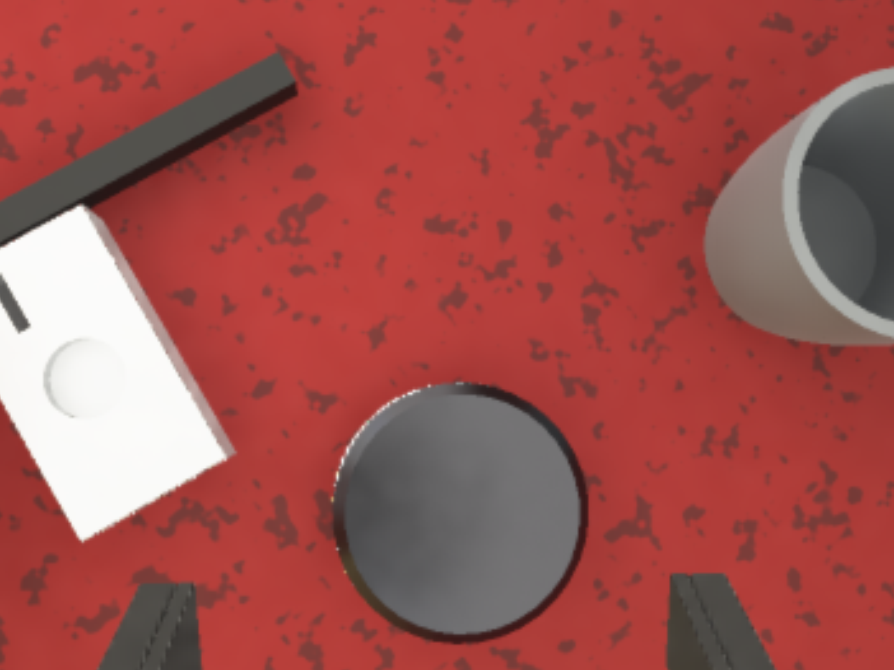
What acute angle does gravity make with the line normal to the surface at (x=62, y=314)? Approximately 0°
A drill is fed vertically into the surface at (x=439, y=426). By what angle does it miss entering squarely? Approximately 0°
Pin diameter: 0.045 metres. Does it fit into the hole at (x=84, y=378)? No
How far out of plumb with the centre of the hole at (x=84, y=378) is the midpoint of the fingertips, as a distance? Approximately 0.101 metres
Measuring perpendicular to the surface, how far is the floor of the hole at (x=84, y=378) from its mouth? Approximately 0.009 metres
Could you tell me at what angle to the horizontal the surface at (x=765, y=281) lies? Approximately 88°
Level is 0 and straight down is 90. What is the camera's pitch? Approximately 83°
